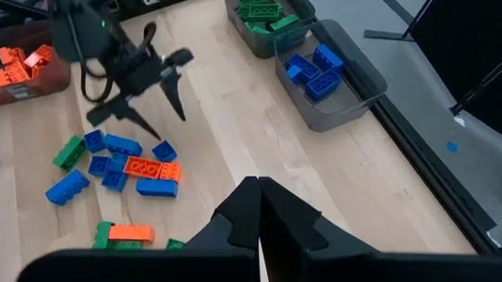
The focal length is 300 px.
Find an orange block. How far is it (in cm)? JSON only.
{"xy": [140, 166], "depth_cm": 52.8}
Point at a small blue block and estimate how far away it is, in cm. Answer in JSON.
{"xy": [165, 154], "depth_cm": 53.8}
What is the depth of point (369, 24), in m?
1.809
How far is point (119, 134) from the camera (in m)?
0.586
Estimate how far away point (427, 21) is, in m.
1.557
